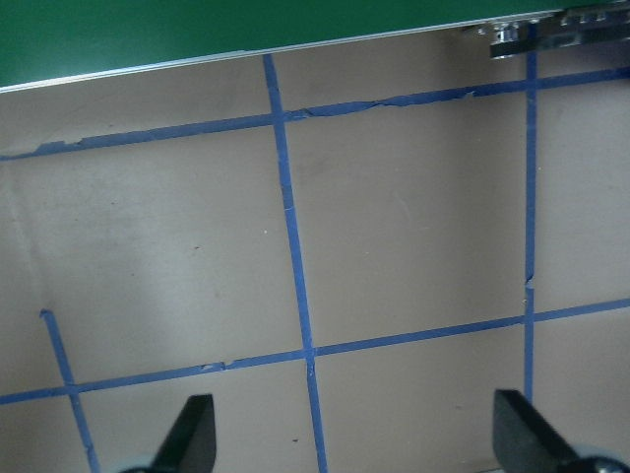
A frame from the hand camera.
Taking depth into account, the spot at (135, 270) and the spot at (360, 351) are 244 mm apart.
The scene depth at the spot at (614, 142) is 449 mm.
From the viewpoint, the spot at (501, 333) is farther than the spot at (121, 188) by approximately 73 mm.
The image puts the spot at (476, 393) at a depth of 511 mm.
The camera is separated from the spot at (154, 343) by 463 mm.
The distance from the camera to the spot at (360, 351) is 485 mm.
